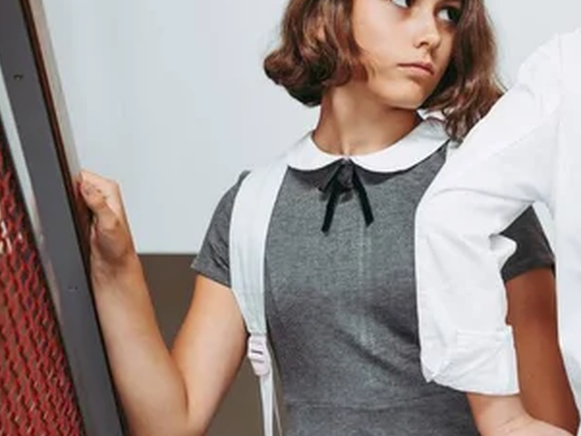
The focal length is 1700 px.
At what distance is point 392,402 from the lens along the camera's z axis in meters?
1.94

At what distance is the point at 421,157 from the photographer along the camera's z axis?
2.05 meters

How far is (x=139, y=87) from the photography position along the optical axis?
3.07 m

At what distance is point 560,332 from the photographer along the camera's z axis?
1580 mm

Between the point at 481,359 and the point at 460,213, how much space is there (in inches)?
5.5

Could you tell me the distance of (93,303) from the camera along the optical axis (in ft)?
6.42

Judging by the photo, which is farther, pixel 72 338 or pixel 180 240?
pixel 180 240

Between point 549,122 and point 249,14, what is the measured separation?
5.12ft

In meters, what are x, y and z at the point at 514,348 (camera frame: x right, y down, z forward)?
(0.23, 0.13, 1.75)

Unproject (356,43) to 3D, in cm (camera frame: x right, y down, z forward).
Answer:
(8, -21, 208)

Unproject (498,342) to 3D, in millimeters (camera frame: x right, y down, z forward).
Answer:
(195, 116, 1590)

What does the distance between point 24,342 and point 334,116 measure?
1.87 feet

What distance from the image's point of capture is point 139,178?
3.07 m

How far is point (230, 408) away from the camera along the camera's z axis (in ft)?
17.9

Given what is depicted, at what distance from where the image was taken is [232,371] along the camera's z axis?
7.08 feet

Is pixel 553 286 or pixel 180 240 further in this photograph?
pixel 180 240

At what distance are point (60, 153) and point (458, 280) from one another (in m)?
0.46

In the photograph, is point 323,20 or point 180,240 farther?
point 180,240

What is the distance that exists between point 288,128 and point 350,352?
1154 millimetres

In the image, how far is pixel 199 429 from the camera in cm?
211

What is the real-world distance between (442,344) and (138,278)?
511 mm
